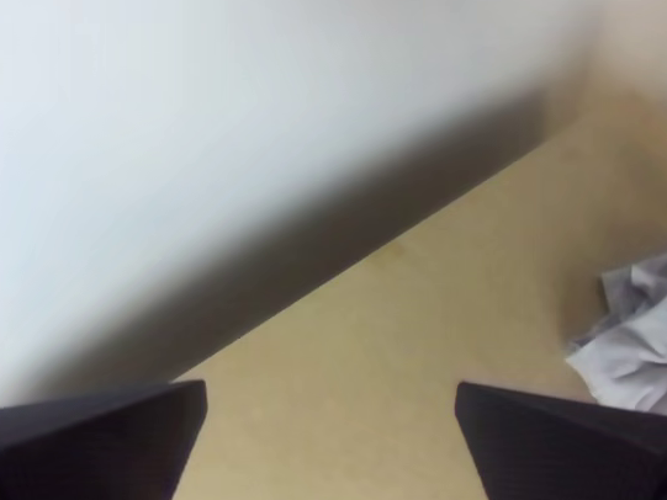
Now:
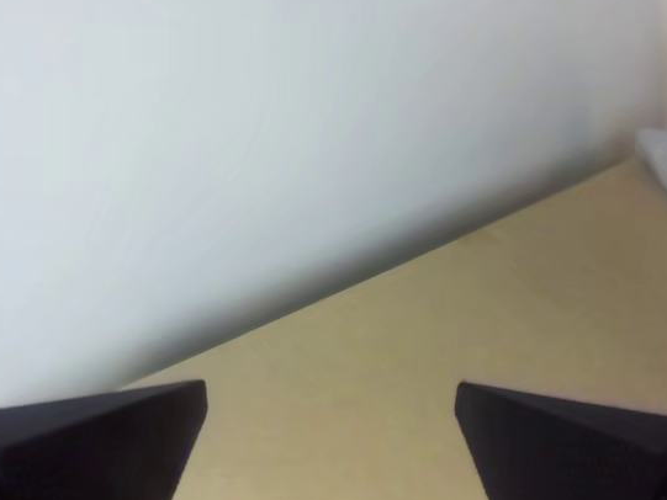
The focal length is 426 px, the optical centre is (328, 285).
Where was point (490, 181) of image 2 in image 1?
[397, 132]
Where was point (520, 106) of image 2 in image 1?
[444, 45]
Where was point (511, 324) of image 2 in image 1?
[438, 400]
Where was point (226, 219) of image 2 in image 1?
[78, 234]
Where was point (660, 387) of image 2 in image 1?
hidden
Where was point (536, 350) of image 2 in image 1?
hidden
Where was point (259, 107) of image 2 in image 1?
[98, 93]
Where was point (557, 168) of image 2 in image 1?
[476, 108]
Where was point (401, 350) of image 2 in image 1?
[313, 439]
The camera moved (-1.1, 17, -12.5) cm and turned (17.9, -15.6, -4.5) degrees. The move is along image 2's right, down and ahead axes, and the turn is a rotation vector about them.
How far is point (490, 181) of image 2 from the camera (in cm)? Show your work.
Same point in image 1: (397, 132)
Lens distortion: too large to triangulate
Estimated depth ≈ 74.8 cm
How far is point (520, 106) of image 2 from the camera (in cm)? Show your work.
Same point in image 1: (444, 45)
Lens distortion: too large to triangulate
Estimated depth ≈ 68.3 cm
